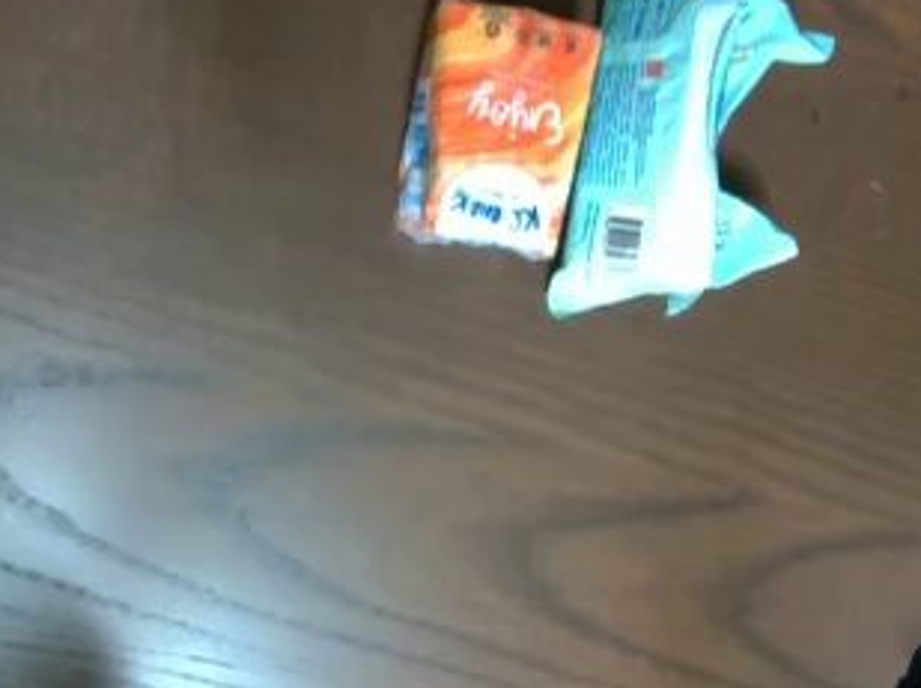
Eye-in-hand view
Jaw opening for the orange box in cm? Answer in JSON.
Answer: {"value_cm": 5.3}
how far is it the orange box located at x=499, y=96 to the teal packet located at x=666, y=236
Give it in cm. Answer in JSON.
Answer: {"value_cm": 7.1}
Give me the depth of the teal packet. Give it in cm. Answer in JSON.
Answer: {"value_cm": 31.4}
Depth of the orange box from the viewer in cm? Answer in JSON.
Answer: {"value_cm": 29.7}
